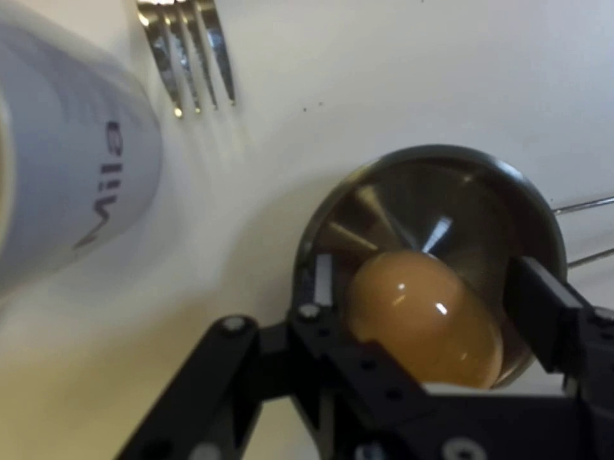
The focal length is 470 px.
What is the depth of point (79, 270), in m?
0.181
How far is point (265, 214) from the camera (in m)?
0.183
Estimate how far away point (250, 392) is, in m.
0.112
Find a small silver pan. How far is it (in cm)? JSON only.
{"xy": [469, 191], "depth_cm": 19.0}
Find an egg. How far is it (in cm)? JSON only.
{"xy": [425, 313], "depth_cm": 16.2}
